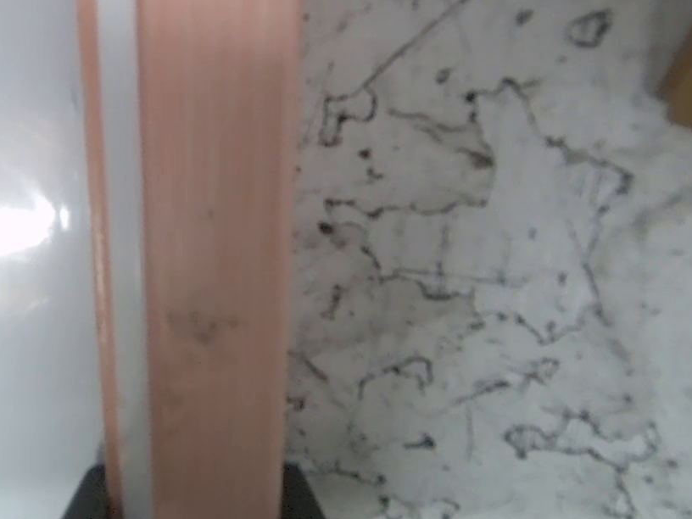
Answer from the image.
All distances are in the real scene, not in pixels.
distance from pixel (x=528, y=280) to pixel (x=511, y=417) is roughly 0.02 m
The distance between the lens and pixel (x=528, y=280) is 0.09 m.
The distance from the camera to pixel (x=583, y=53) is 0.08 m.
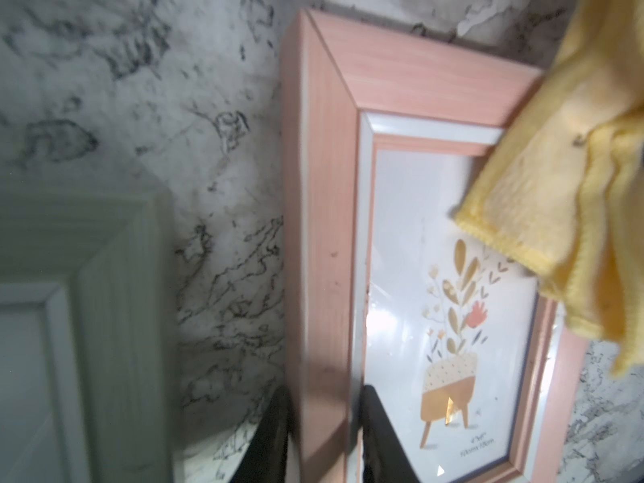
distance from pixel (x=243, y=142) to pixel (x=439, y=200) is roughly 0.06 m
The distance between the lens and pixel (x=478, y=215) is 0.09 m.
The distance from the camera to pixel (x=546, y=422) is 0.14 m.
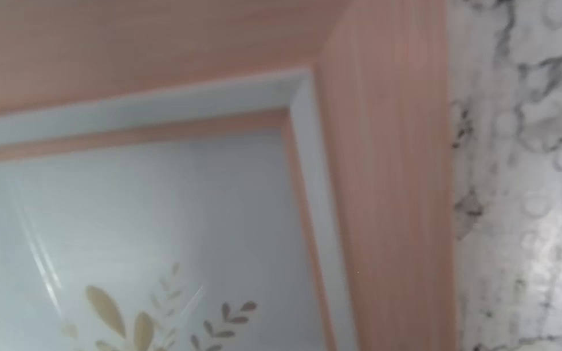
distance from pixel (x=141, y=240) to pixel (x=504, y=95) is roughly 0.07 m
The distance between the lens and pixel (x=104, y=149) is 0.08 m.
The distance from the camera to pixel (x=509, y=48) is 0.06 m.
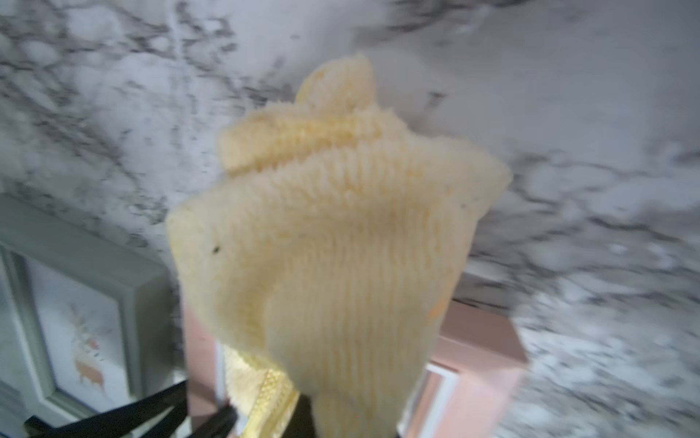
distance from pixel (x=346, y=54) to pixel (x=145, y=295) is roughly 0.16 m
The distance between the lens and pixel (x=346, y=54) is 0.09 m.
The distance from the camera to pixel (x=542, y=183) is 0.08 m.
